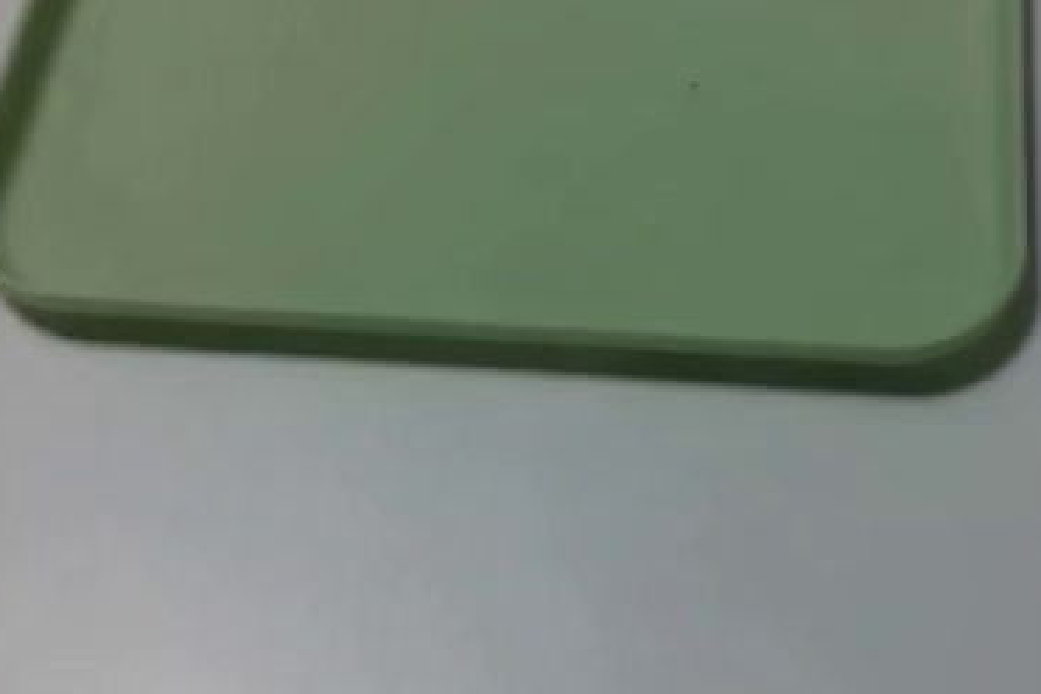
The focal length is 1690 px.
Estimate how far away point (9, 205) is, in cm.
38.7
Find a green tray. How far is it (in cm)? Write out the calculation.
Pixel: (544, 37)
Edge pixels: (15, 48), (1025, 48)
Size in pixels = 1025 - 15 = 1010 px
True size ≈ 23.9 cm
Distance = focal length · true size / size in pixels = 1690 · 23.9 / 1010 = 40.0 cm
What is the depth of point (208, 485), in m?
0.354
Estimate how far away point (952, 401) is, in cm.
36.0
